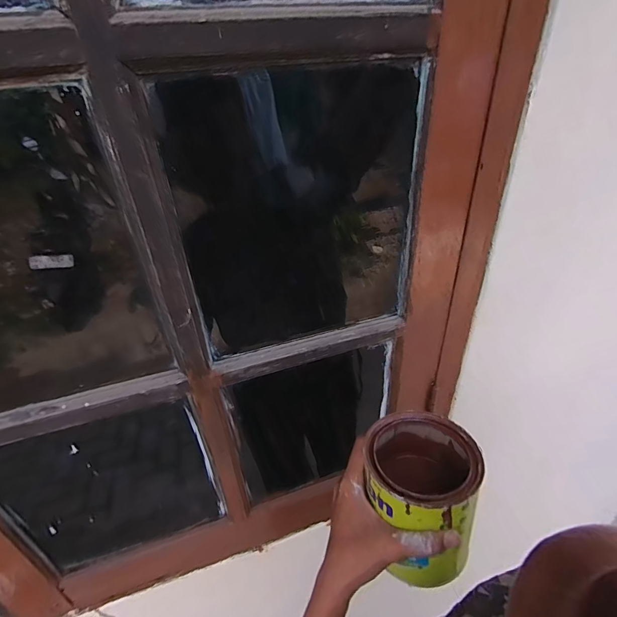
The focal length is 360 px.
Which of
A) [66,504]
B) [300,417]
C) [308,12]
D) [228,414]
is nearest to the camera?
[308,12]

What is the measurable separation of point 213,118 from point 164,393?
0.47 m

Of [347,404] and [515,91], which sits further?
[347,404]

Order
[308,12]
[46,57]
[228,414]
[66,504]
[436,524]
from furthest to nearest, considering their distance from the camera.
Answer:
[66,504]
[228,414]
[436,524]
[308,12]
[46,57]

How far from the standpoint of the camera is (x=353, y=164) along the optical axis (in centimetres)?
51.1

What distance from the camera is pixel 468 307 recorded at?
0.46 m

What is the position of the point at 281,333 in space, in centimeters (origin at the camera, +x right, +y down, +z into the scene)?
(-5.6, 5.2, 75.4)

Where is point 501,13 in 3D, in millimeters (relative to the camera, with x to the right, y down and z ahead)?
(157, -239, 292)

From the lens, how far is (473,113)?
13.04 inches

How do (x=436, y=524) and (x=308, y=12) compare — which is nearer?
(x=308, y=12)

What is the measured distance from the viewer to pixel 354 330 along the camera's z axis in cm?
41.9

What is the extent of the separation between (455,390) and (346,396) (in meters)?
0.38

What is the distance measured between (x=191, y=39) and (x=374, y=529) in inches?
15.95

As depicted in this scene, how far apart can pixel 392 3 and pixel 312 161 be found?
10.38 inches

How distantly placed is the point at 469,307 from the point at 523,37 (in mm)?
279

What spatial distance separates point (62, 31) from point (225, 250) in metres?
0.51

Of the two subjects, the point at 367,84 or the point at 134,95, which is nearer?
the point at 134,95

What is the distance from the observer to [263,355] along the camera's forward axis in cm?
39.4

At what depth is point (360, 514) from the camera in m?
0.33

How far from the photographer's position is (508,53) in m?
0.31

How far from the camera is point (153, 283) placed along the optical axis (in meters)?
0.31

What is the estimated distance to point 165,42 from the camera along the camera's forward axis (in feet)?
0.77

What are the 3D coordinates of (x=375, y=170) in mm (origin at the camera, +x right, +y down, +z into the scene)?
(93, -193, 502)
